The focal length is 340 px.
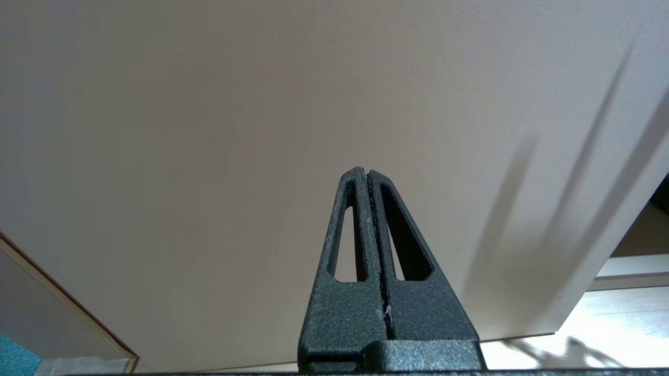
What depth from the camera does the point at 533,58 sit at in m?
0.36

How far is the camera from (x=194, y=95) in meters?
0.38

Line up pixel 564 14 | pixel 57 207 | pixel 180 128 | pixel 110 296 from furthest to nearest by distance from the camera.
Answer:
1. pixel 110 296
2. pixel 57 207
3. pixel 180 128
4. pixel 564 14

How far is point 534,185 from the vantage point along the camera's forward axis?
1.572ft

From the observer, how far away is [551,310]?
2.358ft

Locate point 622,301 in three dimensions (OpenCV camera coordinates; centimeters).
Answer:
(69.8, 26.5, 81.7)

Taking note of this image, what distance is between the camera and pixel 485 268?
60.6cm

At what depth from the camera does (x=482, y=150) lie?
1.434 feet

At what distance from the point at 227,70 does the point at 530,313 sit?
75.1 centimetres

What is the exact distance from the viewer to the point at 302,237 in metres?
0.54

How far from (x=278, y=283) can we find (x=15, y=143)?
419 mm

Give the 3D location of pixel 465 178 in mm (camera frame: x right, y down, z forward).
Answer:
(180, -19, 468)

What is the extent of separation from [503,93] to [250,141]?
302 millimetres

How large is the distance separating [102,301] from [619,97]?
34.39 inches

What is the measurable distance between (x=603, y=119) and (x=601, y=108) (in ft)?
0.06

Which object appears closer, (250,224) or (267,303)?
(250,224)

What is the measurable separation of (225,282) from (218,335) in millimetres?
203

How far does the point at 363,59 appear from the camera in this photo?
1.178ft

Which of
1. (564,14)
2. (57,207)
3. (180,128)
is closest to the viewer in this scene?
(564,14)

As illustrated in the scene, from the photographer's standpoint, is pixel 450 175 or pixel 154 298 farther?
pixel 154 298

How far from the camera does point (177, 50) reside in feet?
1.14

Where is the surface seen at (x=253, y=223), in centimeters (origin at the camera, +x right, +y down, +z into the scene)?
(-12.2, 4.6, 51.3)

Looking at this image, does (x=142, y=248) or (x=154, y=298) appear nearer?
(x=142, y=248)
